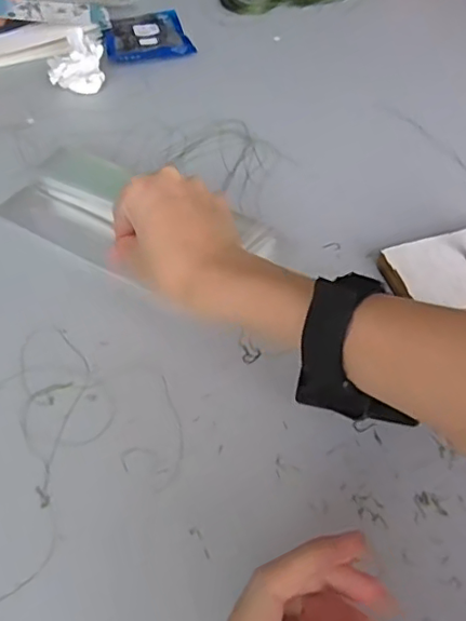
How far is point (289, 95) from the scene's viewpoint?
0.60 meters

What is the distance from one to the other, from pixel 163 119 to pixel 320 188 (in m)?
0.18

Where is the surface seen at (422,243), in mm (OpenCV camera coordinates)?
(139, -50, 449)

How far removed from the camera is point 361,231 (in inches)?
19.05

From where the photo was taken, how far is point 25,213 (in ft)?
1.67

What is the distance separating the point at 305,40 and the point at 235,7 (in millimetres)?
141

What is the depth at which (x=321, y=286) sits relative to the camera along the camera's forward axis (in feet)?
0.95

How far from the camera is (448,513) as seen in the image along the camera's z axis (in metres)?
0.35

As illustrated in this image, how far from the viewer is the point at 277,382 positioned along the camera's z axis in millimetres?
404

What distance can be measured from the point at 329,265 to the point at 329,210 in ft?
0.20

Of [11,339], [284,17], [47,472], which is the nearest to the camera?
[47,472]

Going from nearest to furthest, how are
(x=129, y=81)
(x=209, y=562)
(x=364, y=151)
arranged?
(x=209, y=562) < (x=364, y=151) < (x=129, y=81)

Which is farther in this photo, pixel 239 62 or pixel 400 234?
pixel 239 62

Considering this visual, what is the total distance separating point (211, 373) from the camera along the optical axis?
408 mm

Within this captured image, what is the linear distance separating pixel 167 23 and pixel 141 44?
0.06 metres

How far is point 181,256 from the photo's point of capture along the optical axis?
34.6 cm

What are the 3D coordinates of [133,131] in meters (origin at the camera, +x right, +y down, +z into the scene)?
(-0.096, -0.174, 0.581)

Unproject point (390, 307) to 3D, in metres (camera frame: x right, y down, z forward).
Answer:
(0.072, -0.002, 0.280)

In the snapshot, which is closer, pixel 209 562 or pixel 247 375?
pixel 209 562

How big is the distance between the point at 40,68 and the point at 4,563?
518 millimetres

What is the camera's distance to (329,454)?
0.37m

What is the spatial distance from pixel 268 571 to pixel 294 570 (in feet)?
0.03
